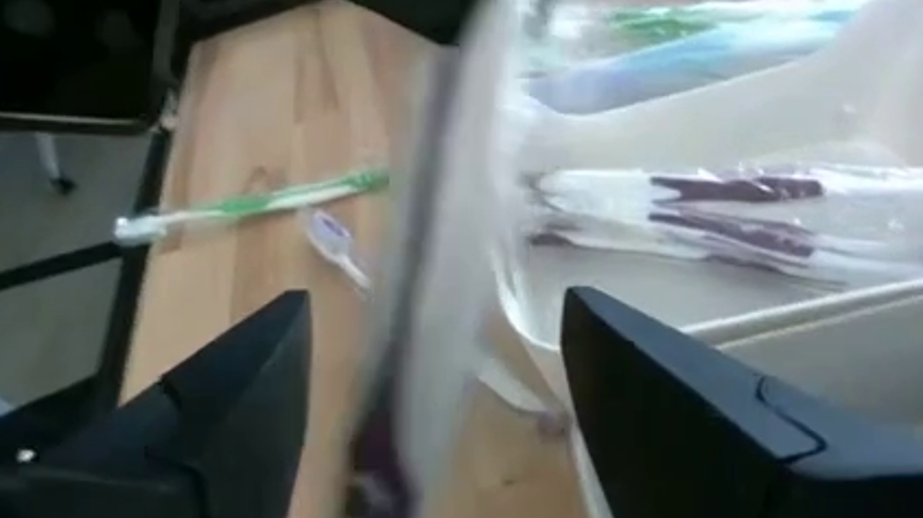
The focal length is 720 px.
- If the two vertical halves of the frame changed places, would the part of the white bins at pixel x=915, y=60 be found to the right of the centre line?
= no
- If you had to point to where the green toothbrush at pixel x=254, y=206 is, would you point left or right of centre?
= left
